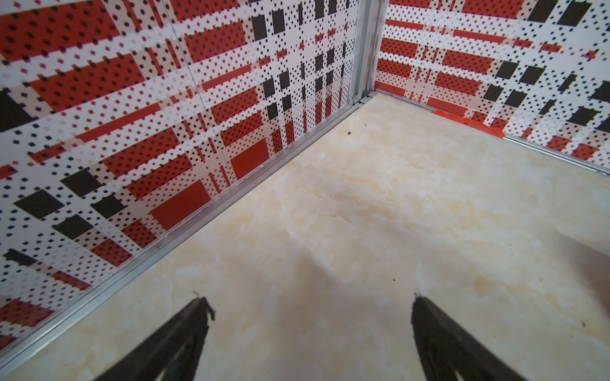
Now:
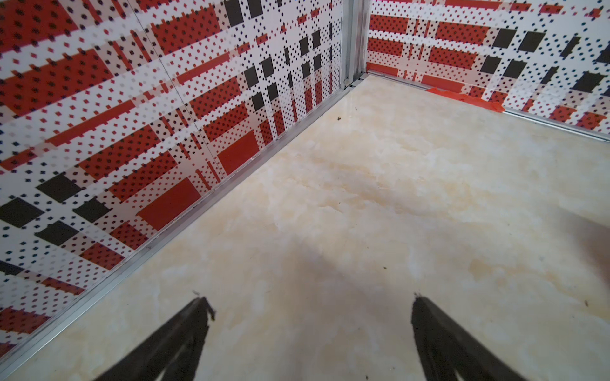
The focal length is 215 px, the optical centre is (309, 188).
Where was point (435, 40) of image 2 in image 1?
[442, 66]
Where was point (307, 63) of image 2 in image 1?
[320, 78]
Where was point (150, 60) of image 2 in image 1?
[179, 67]
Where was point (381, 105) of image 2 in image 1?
[389, 123]
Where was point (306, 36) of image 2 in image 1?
[321, 53]
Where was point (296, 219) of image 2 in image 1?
[308, 228]
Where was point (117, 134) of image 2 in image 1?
[141, 134]
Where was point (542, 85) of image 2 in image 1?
[541, 115]
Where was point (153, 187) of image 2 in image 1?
[167, 187]
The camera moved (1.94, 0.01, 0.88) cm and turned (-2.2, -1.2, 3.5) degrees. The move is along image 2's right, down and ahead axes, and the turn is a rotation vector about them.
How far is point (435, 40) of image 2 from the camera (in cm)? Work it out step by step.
Match in image 1: (442, 66)
Lens distortion: small, but non-square pixels can throw off triangulation
Depth ~ 35.0 cm
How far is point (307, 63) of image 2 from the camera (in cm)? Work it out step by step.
Match in image 1: (320, 78)
Lens distortion: small, but non-square pixels can throw off triangulation
Depth ~ 36.2 cm
